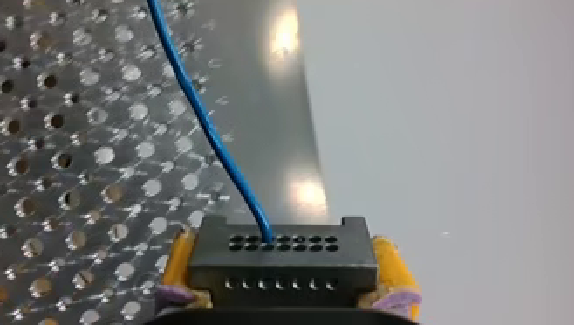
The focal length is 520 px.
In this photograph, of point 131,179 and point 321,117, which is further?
point 321,117

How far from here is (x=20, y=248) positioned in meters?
0.252

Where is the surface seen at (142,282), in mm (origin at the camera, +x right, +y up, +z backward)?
(-74, -61, -266)

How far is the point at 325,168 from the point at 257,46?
78 mm

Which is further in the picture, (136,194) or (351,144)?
(351,144)

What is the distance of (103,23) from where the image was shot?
0.873 feet

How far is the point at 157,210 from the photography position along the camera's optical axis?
26.9cm

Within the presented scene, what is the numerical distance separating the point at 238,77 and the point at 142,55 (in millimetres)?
51

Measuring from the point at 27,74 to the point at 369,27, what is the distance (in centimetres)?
18.9

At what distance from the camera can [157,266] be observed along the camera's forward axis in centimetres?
26.8

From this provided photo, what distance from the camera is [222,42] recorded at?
0.281m

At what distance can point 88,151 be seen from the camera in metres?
0.262

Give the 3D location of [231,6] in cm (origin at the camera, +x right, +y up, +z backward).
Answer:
(-3.0, 8.4, -28.3)

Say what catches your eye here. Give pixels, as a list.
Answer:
- small black connector (278,259)
- cable (210,133)

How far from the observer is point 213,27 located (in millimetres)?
280

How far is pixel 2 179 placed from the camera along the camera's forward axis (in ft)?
0.825

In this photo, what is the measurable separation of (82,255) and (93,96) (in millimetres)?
79

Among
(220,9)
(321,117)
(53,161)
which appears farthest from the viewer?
(321,117)
